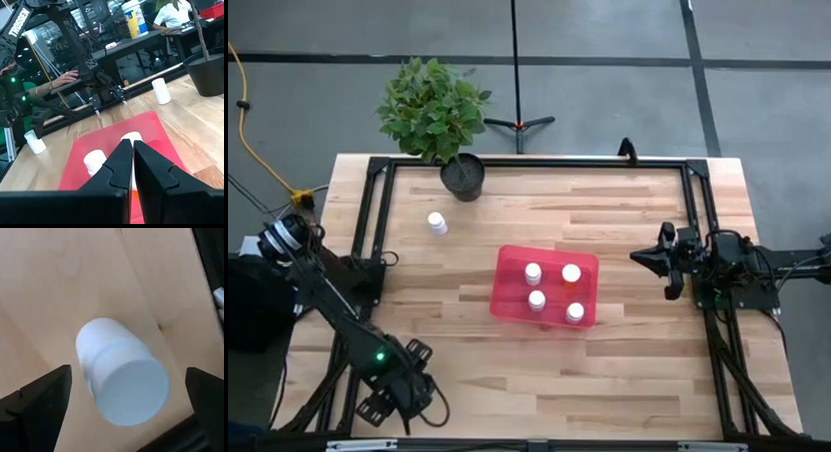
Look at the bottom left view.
Query: tool tip to the white bottle at pixel (122, 378), distance please
Report lengths in inches.
Result: approximately 0.5 in
